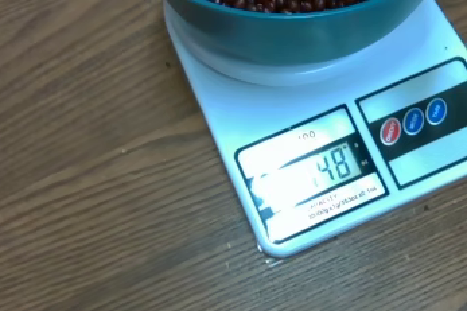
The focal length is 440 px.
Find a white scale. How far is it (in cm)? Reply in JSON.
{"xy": [346, 133], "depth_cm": 23.8}
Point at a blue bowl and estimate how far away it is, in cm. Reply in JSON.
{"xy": [263, 38], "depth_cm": 18.1}
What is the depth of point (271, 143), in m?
0.24
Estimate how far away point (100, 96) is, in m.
0.27
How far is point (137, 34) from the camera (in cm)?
28.3
